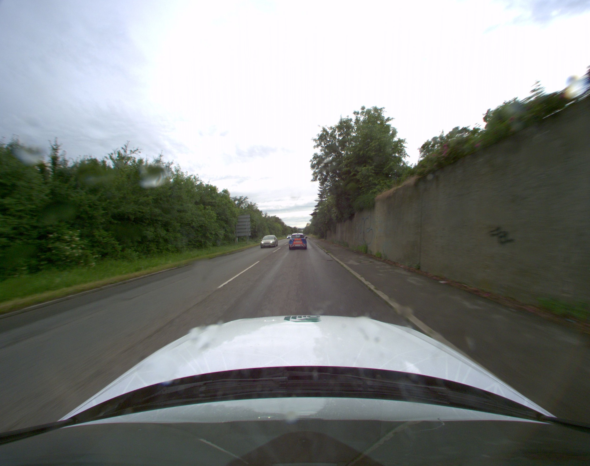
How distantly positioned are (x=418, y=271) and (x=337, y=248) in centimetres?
1271

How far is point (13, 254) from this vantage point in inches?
328

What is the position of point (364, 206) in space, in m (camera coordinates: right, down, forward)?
(4.11, -1.58, 13.83)

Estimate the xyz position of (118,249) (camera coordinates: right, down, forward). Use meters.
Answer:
(-10.59, 1.05, 12.94)

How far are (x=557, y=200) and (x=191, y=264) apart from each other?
14405mm

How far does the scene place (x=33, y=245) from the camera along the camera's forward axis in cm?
932

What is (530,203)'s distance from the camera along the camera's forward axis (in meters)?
3.97

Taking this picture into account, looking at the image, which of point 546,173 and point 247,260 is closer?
point 546,173

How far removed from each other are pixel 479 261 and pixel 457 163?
8.78 feet

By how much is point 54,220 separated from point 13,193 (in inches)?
58.4

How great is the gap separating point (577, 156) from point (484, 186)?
1713 mm

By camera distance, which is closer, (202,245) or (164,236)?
(164,236)

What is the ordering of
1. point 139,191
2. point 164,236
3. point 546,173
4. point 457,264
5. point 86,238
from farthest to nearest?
point 164,236
point 139,191
point 86,238
point 457,264
point 546,173

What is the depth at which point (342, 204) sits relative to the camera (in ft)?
62.9

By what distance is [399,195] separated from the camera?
954 cm

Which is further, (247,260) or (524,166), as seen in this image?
(247,260)

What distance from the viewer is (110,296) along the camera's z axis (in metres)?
6.14

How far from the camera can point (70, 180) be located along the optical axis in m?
12.5

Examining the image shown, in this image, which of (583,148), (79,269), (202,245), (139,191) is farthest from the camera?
(202,245)

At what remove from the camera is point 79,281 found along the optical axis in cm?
872

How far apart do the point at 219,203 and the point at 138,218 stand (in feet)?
44.1

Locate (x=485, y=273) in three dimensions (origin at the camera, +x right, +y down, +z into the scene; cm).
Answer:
(412, 90, 487)

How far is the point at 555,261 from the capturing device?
3.54 metres
